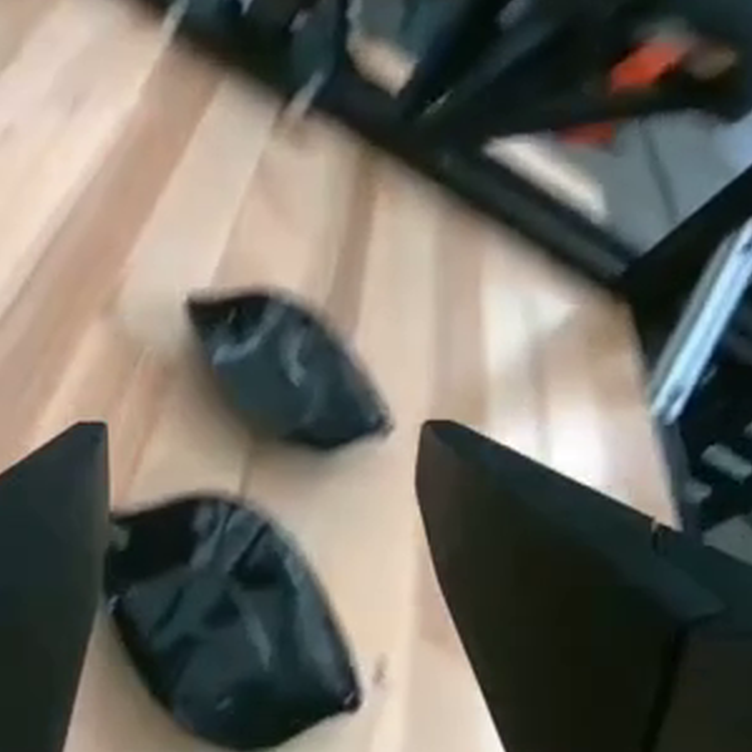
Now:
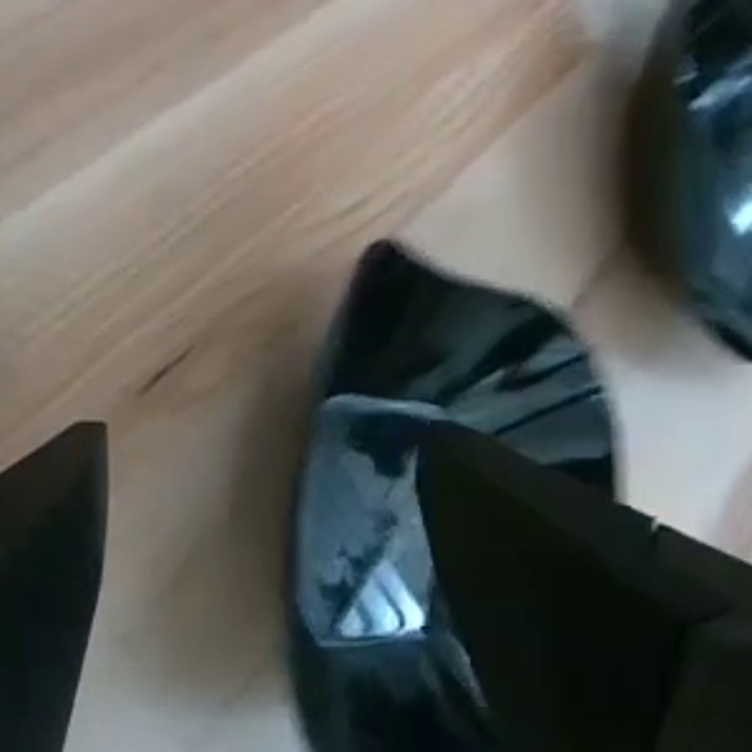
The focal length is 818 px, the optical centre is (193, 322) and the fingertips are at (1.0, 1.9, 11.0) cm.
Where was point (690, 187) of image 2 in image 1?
[260, 392]
